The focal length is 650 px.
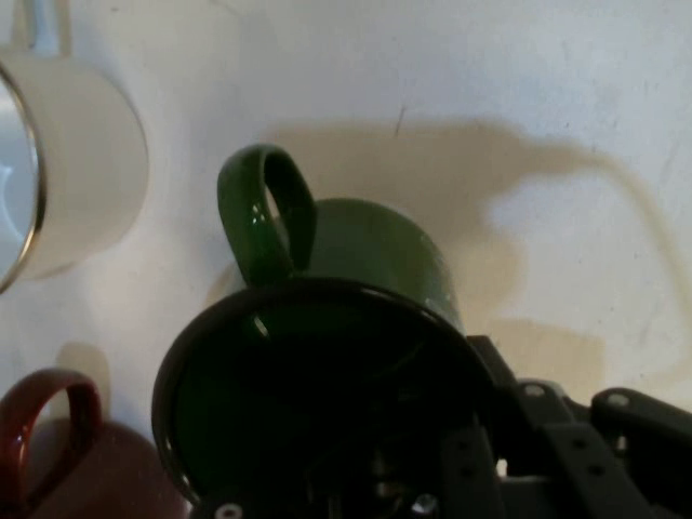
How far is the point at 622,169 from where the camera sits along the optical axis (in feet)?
0.761

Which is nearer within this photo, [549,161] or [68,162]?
[68,162]

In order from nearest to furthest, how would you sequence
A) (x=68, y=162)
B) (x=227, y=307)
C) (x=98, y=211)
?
1. (x=227, y=307)
2. (x=68, y=162)
3. (x=98, y=211)

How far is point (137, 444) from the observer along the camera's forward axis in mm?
272

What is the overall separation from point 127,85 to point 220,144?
4.1 centimetres

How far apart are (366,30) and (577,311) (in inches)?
5.06

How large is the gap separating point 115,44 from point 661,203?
0.207 m

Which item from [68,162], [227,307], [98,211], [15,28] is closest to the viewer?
[227,307]

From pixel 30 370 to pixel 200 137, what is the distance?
12.5 centimetres

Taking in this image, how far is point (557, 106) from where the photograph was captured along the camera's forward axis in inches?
9.08

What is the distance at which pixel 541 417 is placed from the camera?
0.125m

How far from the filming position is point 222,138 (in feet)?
0.817

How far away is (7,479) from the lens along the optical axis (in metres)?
0.208

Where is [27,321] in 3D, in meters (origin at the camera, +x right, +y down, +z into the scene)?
(-0.133, 0.026, 0.275)

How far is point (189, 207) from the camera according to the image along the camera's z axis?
0.840 feet

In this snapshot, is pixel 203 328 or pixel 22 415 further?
pixel 22 415

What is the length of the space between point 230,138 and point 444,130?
8.0 centimetres

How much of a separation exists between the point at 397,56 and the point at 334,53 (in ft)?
0.074

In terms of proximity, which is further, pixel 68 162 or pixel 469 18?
pixel 469 18

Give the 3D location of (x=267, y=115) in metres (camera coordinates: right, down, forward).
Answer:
(-0.030, -0.054, 0.245)

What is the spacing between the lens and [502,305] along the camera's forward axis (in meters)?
0.247

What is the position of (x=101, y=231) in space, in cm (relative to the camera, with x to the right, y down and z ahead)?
(-8.9, -1.0, 23.8)

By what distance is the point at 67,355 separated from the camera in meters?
0.276
